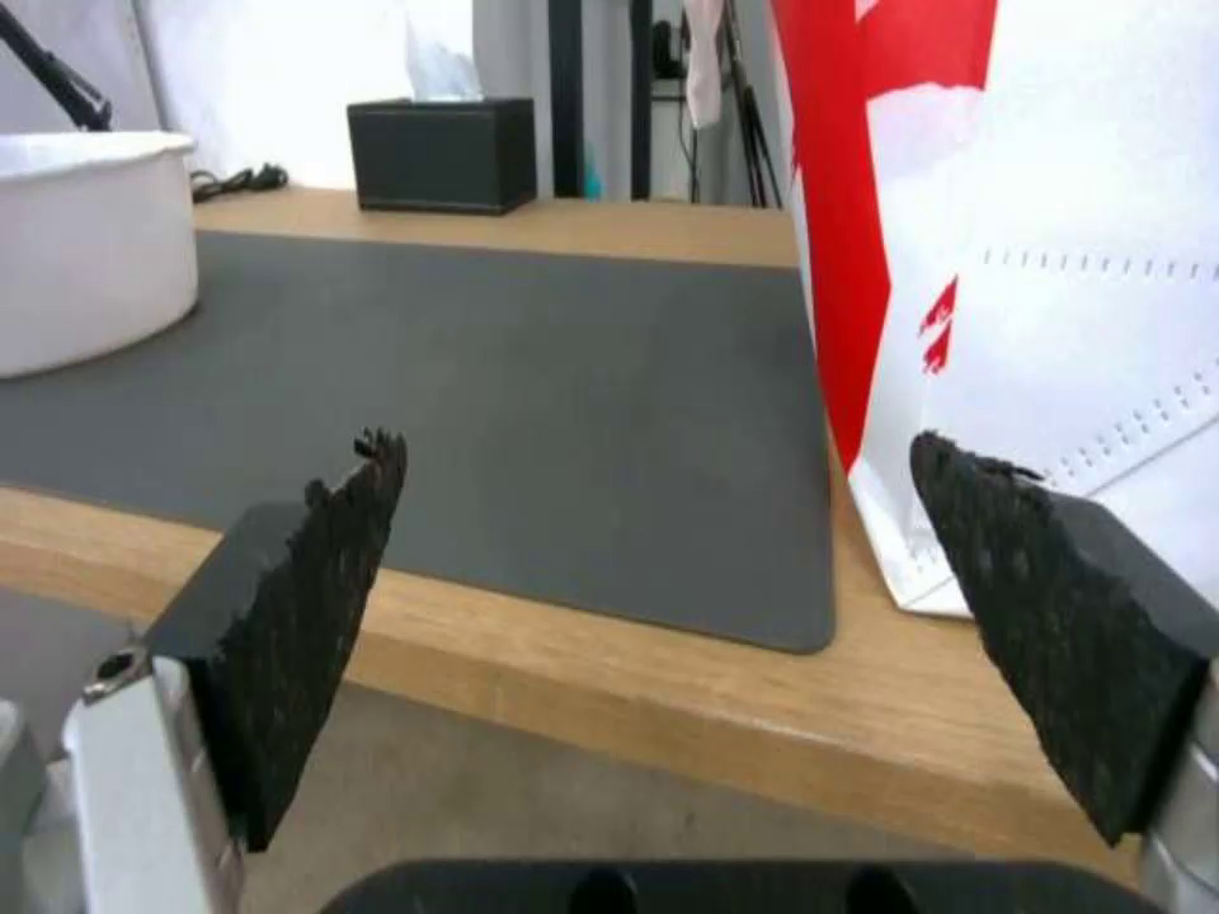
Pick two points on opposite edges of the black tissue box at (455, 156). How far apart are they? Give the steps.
Actual span ≈ 23.0 cm
Opposite edges: (354, 158), (535, 156)
Span in the image = √((535 - 354)² + (158 - 156)²) = 181 px
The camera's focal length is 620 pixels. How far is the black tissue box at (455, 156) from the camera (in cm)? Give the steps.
Depth = focal length · actual span / span in the image = 620 · 23.0 / 181 = 78.8 cm
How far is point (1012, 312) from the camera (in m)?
0.206
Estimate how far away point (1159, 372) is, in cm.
19.8
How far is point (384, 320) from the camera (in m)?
0.480
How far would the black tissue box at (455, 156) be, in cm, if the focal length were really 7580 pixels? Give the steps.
Depth = focal length · actual span / span in the image = 7580 · 23.0 / 181 = 963.2 cm
